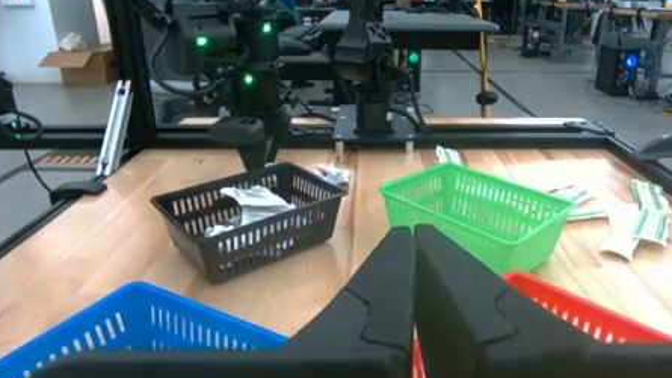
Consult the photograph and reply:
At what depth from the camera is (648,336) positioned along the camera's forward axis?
0.922ft

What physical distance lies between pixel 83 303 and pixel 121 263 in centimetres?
6.1

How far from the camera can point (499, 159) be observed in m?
0.709

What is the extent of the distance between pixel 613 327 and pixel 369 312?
28.9 centimetres

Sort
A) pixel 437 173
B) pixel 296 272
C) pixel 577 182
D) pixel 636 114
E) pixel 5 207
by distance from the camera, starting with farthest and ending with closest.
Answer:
pixel 636 114, pixel 5 207, pixel 577 182, pixel 437 173, pixel 296 272

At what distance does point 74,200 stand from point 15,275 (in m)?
0.176

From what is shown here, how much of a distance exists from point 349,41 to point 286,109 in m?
0.152

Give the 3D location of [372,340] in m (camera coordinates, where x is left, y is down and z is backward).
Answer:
(-0.004, 0.018, -0.060)

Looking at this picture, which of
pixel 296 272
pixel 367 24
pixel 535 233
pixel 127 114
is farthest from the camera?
pixel 127 114

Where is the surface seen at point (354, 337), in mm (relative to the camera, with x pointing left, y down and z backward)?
(-2, 18, -60)

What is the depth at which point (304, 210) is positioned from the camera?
18.18 inches

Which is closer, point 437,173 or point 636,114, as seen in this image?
point 437,173

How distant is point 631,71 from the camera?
351.5 cm

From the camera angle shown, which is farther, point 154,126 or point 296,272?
point 154,126

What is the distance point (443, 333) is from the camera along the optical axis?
7.9 centimetres

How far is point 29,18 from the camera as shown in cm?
397.7

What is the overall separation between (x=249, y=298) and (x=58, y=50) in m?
4.448

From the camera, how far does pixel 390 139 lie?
2.455 feet

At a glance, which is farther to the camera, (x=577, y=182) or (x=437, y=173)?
(x=577, y=182)

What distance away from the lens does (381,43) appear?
69.1cm

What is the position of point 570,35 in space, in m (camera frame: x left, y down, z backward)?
(-2.083, -1.362, -4.143)

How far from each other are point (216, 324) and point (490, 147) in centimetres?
56.9

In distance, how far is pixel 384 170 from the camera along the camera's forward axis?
67.7 centimetres
